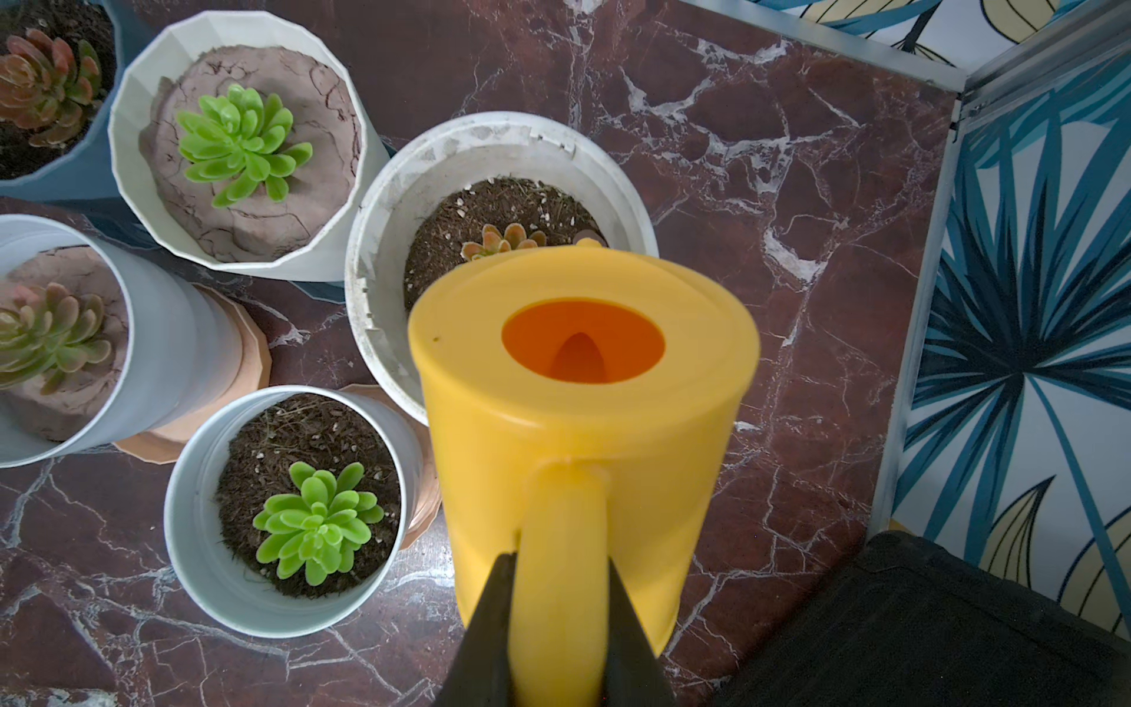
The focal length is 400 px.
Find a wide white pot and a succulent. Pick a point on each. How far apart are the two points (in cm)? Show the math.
Wide white pot: at (480, 145), depth ≈ 22.2 cm
Succulent: at (237, 131), depth ≈ 21.5 cm
Gap in the image plane ≈ 13.1 cm
Depth gap = 22.2 − 21.5 = 0.7 cm
Total distance = √(gap in the image plane² + depth gap²) = √(13.1² + 0.7²) = 13.1 cm
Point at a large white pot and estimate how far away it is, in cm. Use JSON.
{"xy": [237, 597], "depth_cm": 23.0}
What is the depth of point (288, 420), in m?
0.253
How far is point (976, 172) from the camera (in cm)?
41.8
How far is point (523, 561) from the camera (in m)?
0.066
